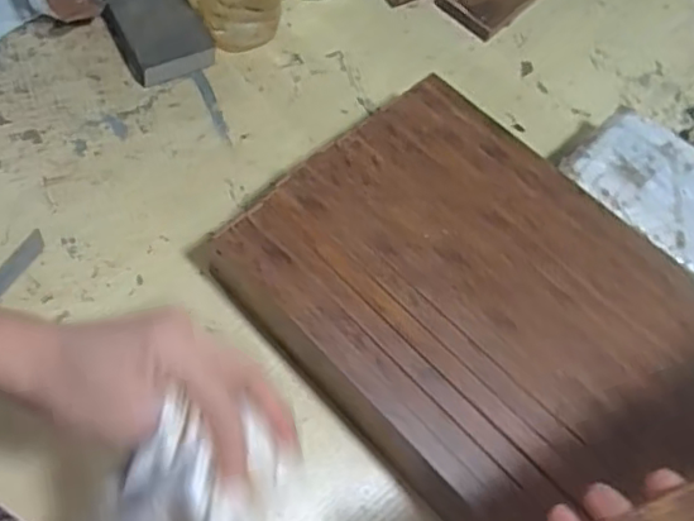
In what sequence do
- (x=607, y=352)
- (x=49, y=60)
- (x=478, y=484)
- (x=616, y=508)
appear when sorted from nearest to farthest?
(x=616, y=508)
(x=478, y=484)
(x=607, y=352)
(x=49, y=60)

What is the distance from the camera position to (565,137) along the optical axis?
682mm

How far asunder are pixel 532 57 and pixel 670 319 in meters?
0.288

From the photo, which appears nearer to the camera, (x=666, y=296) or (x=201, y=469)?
(x=201, y=469)

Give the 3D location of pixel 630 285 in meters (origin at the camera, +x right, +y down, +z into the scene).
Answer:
(0.190, 0.015, 0.557)

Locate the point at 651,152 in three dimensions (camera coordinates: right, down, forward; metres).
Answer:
(0.229, -0.087, 0.616)

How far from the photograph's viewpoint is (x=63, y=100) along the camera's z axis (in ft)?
1.948

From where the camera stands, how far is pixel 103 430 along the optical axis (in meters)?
0.341

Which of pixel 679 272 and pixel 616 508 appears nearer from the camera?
pixel 616 508

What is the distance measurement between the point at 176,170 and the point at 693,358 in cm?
39.3

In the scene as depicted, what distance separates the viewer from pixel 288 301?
0.498 metres

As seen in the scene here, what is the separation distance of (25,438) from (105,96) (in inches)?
11.55

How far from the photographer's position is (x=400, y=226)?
0.542m

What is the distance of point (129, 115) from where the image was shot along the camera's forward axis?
0.600 metres

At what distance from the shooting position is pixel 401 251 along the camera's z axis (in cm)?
53.5

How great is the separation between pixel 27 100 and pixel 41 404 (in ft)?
1.138

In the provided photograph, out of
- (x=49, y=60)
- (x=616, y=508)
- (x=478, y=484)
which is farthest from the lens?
(x=49, y=60)

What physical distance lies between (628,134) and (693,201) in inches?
2.68

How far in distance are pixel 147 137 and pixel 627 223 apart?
0.381 metres

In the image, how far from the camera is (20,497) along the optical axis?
18.46 inches

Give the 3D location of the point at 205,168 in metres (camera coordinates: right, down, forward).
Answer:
(-0.121, -0.077, 0.593)

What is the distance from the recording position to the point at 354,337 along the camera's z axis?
504 mm

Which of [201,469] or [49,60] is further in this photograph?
[49,60]
